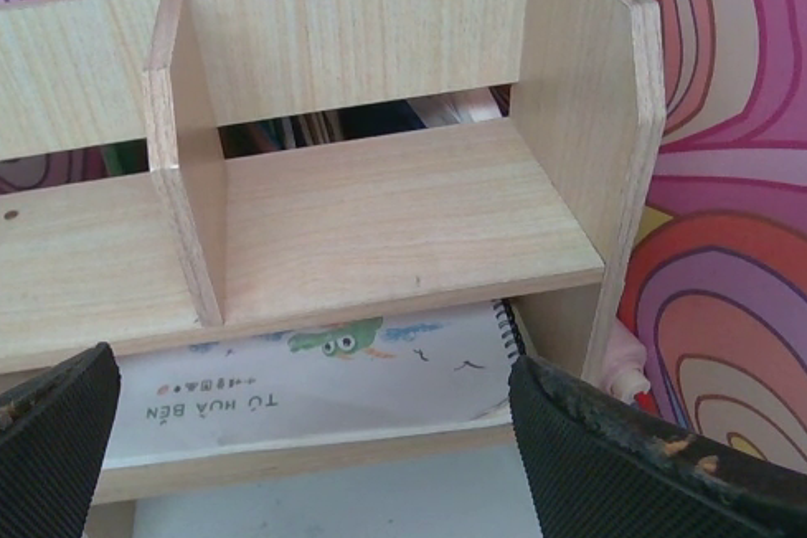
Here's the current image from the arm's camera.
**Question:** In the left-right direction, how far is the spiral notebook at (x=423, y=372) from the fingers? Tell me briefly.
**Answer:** It comes to 6.5 cm to the right.

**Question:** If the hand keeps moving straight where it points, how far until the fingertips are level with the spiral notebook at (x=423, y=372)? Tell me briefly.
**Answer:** Approximately 14.0 cm.

